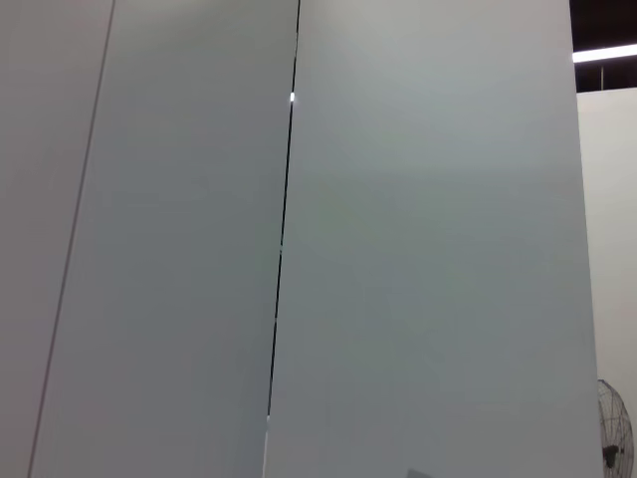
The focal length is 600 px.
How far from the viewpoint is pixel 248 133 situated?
78.2 cm

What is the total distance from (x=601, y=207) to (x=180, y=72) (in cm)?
232.8

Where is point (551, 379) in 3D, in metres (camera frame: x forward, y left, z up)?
(0.719, -0.282, -0.163)

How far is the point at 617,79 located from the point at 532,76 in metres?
2.926

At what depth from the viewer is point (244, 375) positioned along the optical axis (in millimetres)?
749

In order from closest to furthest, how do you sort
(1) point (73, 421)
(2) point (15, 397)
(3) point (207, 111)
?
(2) point (15, 397)
(1) point (73, 421)
(3) point (207, 111)

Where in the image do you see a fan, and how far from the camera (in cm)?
(617, 432), 236.8 cm

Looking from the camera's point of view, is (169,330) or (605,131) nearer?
(169,330)

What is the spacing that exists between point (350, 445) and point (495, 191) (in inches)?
14.85

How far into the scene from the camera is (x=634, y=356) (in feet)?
7.925

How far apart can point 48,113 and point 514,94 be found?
610 mm

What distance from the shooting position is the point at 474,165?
820 millimetres

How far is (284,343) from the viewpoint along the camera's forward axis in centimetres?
83.1

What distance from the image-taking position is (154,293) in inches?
22.65

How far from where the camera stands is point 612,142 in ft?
8.417

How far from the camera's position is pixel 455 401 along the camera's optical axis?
0.744 metres

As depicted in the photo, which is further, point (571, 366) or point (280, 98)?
point (280, 98)

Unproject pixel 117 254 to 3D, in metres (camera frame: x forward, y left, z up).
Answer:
(0.526, 0.167, -0.011)
